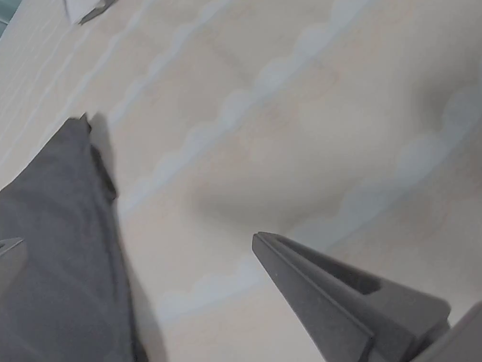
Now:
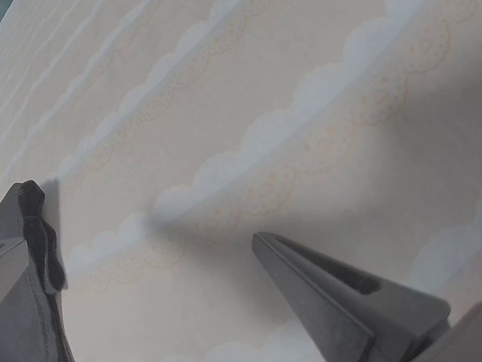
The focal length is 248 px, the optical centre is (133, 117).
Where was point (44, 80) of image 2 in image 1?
out of view
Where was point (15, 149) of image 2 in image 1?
out of view
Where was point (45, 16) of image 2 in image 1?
[0, 110]
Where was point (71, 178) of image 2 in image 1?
out of view
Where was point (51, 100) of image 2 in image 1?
out of view
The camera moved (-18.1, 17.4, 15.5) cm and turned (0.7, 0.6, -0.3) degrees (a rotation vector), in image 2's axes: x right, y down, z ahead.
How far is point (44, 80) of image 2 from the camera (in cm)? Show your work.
Same point in image 1: out of view, so can't triangulate
Depth by eye ≈ 30.3 cm
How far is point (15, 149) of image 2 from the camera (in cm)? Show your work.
Same point in image 1: out of view, so can't triangulate
Depth by eye ≈ 31.0 cm
